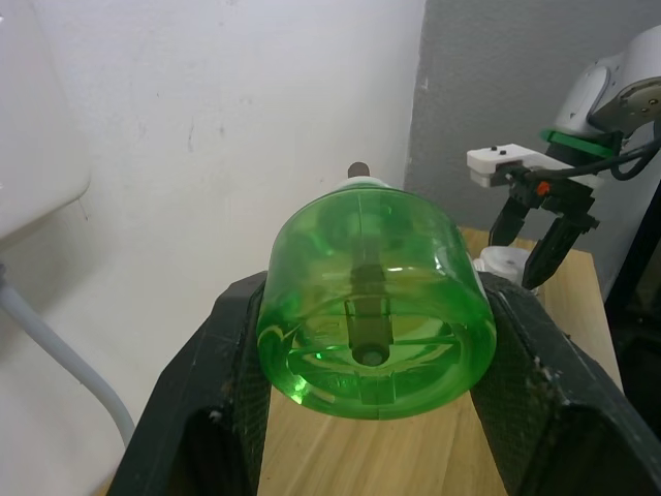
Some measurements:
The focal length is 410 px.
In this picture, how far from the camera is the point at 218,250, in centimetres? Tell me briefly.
The range from the camera to the point at 218,250 is 28.3 centimetres.
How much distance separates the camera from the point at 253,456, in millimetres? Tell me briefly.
The point at 253,456 has a depth from the camera of 68 millimetres.
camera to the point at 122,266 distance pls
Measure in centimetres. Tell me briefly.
Relative to the camera, the point at 122,266 sits at a depth of 21.4 centimetres.
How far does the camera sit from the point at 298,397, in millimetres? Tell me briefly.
The estimated depth of the point at 298,397 from the camera is 78 millimetres.
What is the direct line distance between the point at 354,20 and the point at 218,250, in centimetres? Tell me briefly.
The distance of the point at 354,20 from the point at 218,250 is about 28.3 centimetres.
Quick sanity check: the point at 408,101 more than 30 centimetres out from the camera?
Yes.
